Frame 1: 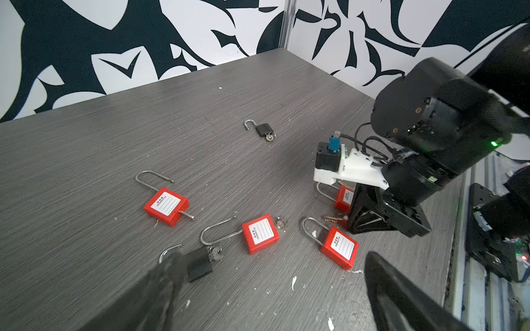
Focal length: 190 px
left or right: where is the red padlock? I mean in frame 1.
left
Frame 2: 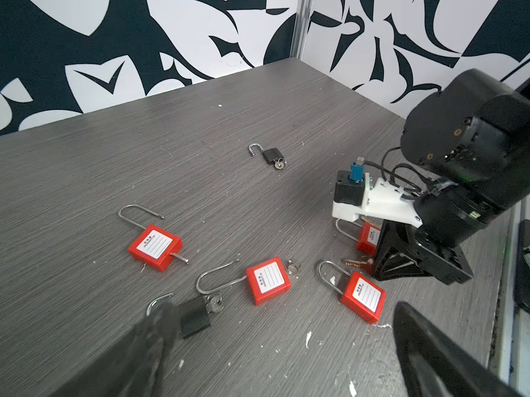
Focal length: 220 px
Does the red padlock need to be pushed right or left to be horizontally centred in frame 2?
right
